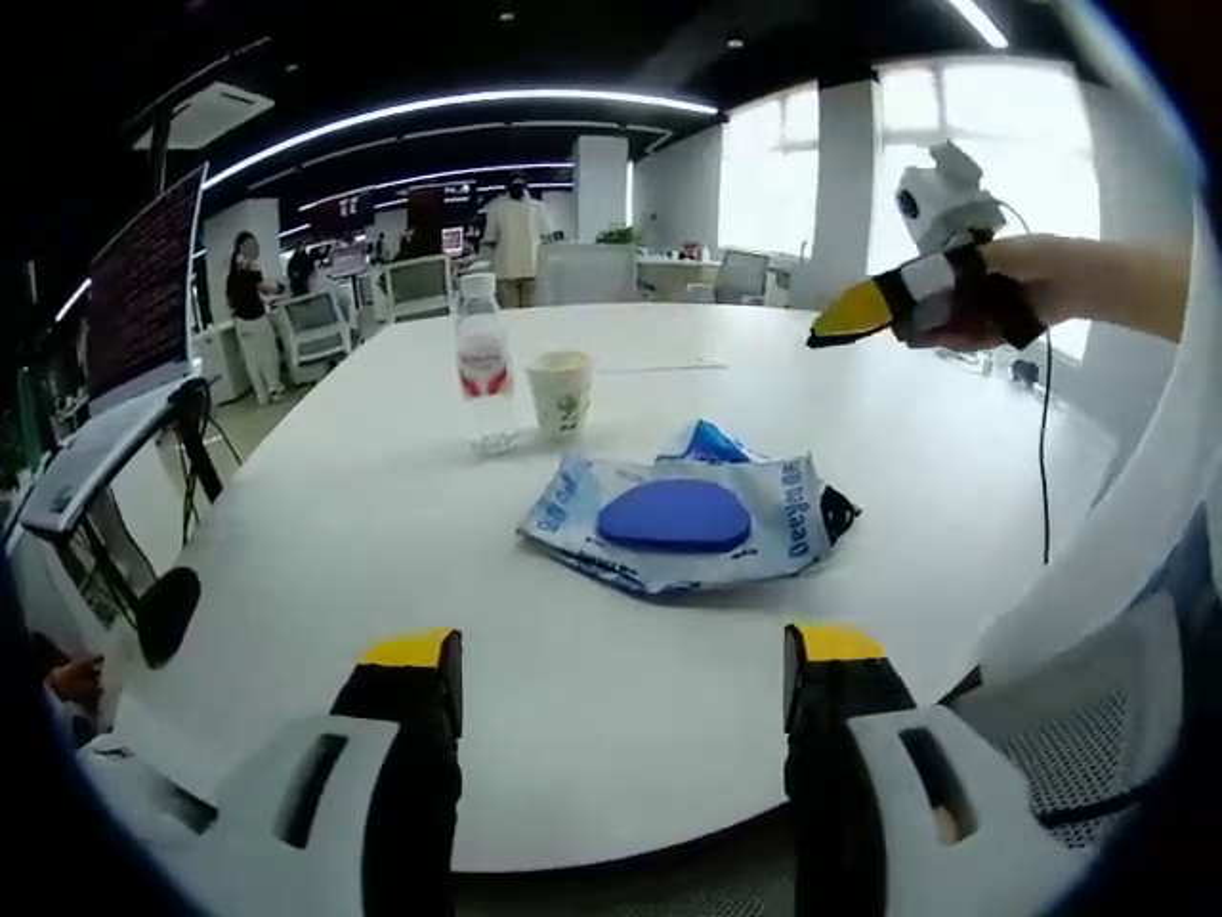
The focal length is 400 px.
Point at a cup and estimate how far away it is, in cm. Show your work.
Pixel: (558, 377)
Opposite edges: (533, 395), (589, 395)
Span in pixels = 589 - 533 = 56 px
Actual span ≈ 5.6 cm
Distance from the camera = focal length × actual span / span in pixels = 400 × 5.6 / 56 = 40.0 cm
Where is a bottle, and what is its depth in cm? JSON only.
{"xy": [482, 344], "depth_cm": 34.0}
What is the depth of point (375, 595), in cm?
23.2
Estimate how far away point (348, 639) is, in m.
0.20
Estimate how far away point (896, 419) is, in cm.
51.7
